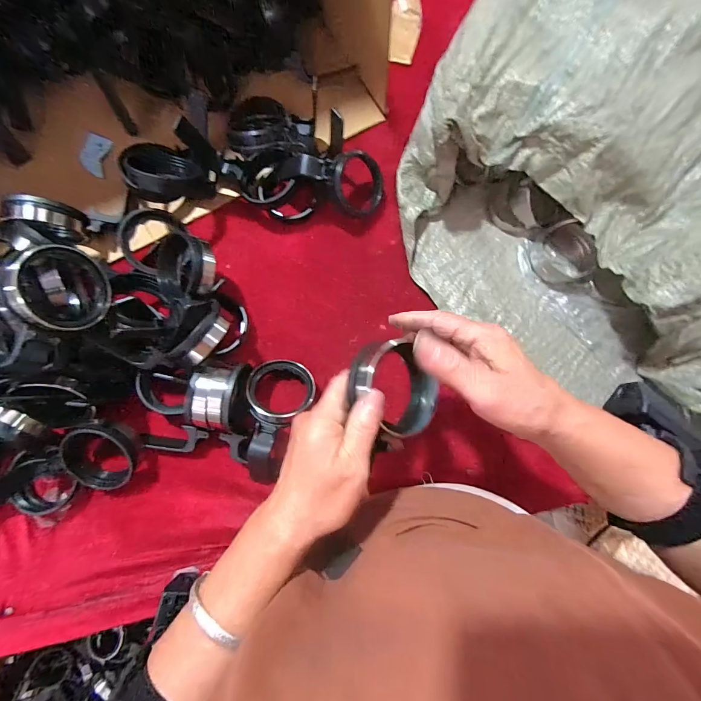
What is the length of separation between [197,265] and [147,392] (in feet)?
0.482

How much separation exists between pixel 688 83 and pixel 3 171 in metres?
0.764

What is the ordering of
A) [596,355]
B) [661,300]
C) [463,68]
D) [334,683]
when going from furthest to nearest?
[596,355] > [463,68] > [661,300] > [334,683]

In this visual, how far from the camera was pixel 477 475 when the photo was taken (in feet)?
1.244

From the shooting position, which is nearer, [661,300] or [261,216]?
[661,300]

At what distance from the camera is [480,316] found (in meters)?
0.411

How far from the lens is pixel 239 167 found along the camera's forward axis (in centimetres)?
40.9

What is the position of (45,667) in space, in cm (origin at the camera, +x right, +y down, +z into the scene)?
(-70.5, 73.3, 79.7)

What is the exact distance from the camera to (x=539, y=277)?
1.375 ft

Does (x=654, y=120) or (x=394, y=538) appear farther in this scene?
(x=654, y=120)

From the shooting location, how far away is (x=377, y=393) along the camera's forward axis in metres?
0.227

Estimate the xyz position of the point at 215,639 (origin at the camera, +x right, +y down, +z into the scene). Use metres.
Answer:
(-0.080, 0.171, 0.204)

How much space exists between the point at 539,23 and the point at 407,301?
0.347 m

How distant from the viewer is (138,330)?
13.34 inches

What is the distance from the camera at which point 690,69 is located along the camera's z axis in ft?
1.131

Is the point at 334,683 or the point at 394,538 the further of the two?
the point at 394,538

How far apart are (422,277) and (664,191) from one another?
25.4 cm

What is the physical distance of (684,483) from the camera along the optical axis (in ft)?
0.651

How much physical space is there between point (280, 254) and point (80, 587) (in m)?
0.427

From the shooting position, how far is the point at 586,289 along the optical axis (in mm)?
418

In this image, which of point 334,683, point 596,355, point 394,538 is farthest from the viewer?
point 596,355

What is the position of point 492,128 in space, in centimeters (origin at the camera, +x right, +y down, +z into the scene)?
(14.9, -23.4, 36.3)

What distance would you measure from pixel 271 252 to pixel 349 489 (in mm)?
306
